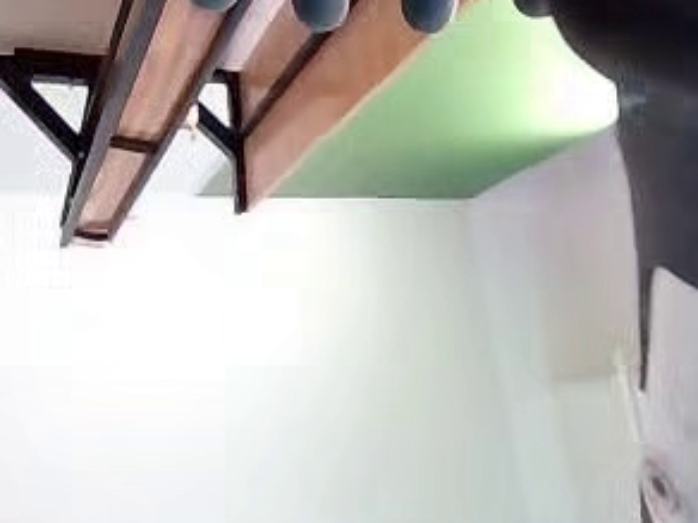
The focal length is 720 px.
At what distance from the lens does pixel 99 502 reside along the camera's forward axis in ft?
5.796

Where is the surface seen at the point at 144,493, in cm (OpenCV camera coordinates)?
(-47.4, 54.0, 180.1)

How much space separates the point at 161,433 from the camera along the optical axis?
1.844 m

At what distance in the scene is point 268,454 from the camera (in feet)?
6.284

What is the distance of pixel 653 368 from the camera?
9.0 cm

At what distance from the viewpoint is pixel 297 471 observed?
6.339 ft

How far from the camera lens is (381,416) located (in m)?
2.042

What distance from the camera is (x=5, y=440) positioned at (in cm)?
173.4

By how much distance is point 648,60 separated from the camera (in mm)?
61

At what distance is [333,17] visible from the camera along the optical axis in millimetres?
196
